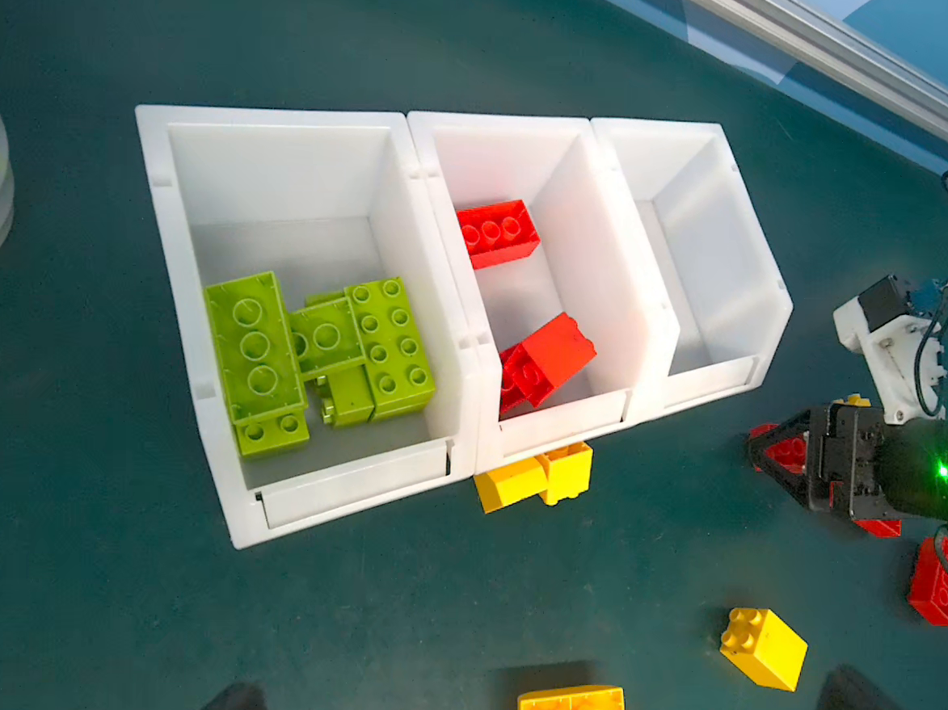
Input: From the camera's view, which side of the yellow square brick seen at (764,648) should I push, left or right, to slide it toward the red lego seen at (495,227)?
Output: right
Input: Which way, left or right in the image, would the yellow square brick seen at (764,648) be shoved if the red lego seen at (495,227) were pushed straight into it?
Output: right
